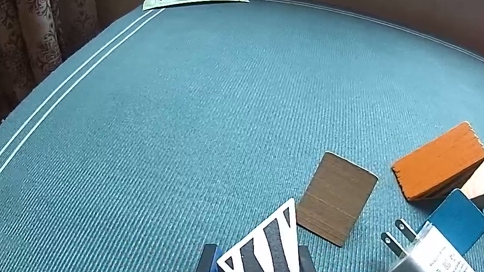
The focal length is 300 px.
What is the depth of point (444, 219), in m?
0.135
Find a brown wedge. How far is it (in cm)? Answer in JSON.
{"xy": [336, 205], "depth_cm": 14.1}
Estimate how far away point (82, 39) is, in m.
0.514
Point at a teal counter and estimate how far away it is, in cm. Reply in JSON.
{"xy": [107, 162], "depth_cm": 16.5}
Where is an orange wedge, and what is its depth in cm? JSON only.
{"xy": [440, 166], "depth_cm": 15.3}
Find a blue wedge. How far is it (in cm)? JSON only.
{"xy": [459, 220], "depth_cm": 13.1}
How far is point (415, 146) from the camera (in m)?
0.195
